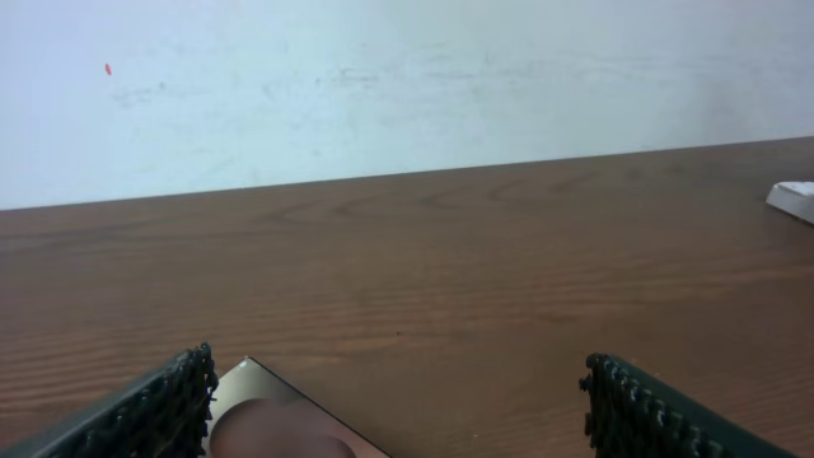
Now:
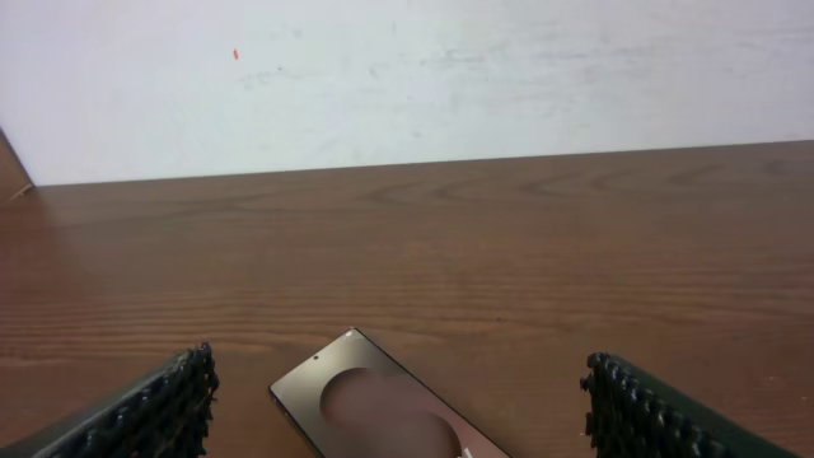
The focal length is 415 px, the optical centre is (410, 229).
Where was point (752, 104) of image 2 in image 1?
[615, 120]
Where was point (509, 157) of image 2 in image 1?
[409, 172]
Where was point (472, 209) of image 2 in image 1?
[373, 225]
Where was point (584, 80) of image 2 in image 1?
[473, 99]
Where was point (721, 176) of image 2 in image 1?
[594, 183]
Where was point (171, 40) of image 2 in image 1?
[22, 50]
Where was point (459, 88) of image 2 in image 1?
[356, 106]
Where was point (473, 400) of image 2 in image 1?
[374, 417]
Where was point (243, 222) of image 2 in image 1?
[124, 252]
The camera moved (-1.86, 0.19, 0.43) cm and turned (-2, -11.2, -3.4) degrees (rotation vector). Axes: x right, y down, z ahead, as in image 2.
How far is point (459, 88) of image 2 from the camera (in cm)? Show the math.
Match in image 1: (356, 106)
Lens distortion: small
With the camera's turn undone = (356, 106) rotated by (2, 11.2, 3.4) degrees = (445, 90)
Parallax in x = 445 - 459 = -14 px
Pixels from centre = 445 - 410 = 35 px
Depth = (focal length · move right - pixels from centre · move ahead) / parallax = (415 · (-1.86) - 35 · 0.43) / (-14) = (-771.9 - 15.05) / (-14) = -786.95 / (-14) = 56.2 cm
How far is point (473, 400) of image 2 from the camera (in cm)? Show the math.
Match in image 1: (374, 417)
Lens distortion: small
With the camera's turn undone = (374, 417) rotated by (2, 11.2, 3.4) degrees = (445, 400)
Parallax in x = 445 - 473 = -28 px
Pixels from centre = 445 - 410 = 35 px
Depth = (focal length · move right - pixels from centre · move ahead) / parallax = (415 · (-1.86) - 35 · 0.43) / (-28) = (-771.9 - 15.05) / (-28) = -786.95 / (-28) = 28.1 cm
